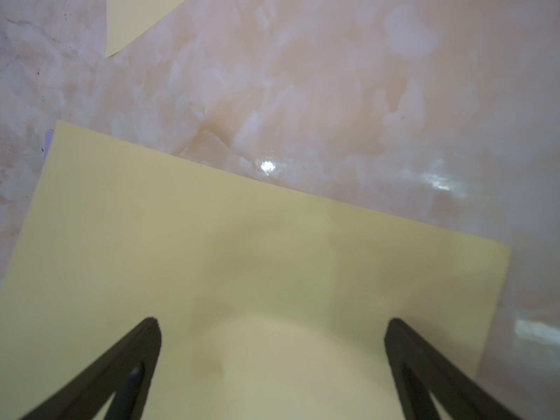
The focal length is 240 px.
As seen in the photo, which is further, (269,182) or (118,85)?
(118,85)

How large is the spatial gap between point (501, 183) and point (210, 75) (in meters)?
0.161

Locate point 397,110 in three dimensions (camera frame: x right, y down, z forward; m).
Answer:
(0.051, -0.040, 0.103)

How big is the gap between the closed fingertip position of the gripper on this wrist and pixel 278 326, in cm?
3.4

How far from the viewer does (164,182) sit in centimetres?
17.2

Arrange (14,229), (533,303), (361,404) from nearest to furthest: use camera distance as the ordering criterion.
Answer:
(533,303)
(361,404)
(14,229)

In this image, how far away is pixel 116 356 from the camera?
0.074 meters

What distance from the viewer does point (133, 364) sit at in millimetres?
78

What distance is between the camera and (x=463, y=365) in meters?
0.093

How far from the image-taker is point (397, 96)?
10.3 cm

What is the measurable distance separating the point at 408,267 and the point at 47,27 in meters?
0.464

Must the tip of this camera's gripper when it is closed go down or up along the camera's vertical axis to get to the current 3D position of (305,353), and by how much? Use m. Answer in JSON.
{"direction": "down", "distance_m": 0.020}

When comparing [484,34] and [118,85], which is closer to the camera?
[484,34]

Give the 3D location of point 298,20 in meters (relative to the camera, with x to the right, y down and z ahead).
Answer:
(0.010, -0.095, 0.124)

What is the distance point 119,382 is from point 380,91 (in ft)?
0.459

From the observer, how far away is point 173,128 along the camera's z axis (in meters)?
0.170

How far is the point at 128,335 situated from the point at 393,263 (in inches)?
4.20

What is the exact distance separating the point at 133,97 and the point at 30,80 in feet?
0.863

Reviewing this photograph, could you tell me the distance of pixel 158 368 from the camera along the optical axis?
0.561ft

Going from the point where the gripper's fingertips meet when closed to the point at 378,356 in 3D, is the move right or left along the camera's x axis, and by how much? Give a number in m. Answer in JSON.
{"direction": "right", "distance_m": 0.045}

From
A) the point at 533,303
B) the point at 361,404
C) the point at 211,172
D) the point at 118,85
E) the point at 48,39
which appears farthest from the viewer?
the point at 48,39

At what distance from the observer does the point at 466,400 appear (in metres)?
0.064

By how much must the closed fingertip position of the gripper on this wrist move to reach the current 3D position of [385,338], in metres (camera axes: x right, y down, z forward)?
(0.047, 0.003, 0.006)

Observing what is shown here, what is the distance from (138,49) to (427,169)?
0.231m

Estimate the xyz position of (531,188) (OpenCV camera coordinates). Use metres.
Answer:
(0.087, -0.007, 0.084)

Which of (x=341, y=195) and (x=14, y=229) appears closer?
(x=341, y=195)

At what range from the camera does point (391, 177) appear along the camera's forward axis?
0.104 meters
